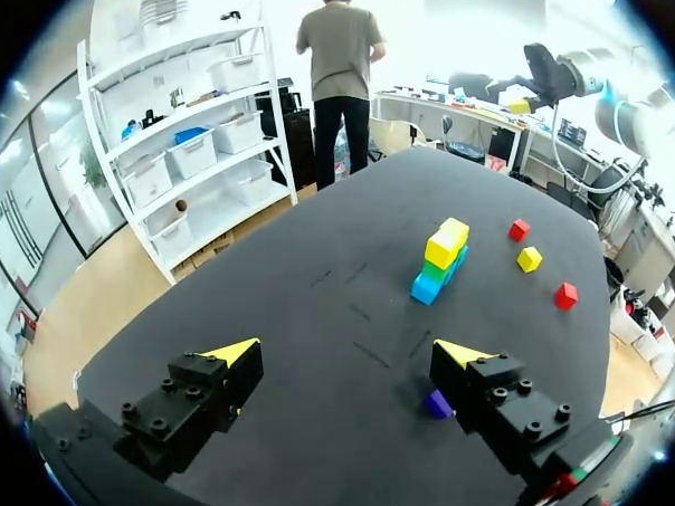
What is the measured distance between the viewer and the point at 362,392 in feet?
0.713

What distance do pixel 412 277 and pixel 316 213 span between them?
22.7cm

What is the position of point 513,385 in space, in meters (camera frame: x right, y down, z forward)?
(0.060, 0.046, 0.054)

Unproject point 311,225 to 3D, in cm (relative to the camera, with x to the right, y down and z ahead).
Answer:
(-4.8, -5.1, 43.0)

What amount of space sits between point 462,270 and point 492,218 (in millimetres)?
189

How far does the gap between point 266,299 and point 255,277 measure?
50 millimetres

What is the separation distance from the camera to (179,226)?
1.203 metres

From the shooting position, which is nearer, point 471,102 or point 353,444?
point 353,444

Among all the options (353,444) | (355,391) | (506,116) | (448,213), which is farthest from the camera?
(506,116)

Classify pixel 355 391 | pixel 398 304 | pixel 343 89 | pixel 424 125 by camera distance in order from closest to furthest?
pixel 355 391 < pixel 398 304 < pixel 343 89 < pixel 424 125

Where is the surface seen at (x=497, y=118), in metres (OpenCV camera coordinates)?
(1.451, -1.244, 1.521)

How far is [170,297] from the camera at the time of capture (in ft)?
1.063

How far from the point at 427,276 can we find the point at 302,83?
2.182 meters

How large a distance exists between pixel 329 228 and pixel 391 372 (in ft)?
0.881

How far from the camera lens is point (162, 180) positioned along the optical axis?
1.011m

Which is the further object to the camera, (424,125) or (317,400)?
(424,125)

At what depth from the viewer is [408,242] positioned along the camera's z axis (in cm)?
37.7

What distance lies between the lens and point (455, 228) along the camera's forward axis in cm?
26.1

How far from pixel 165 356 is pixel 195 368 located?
11.41 inches

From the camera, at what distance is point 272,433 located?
0.610ft

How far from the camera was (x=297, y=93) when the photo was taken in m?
1.588

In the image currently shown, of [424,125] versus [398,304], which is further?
[424,125]

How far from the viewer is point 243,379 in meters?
0.085
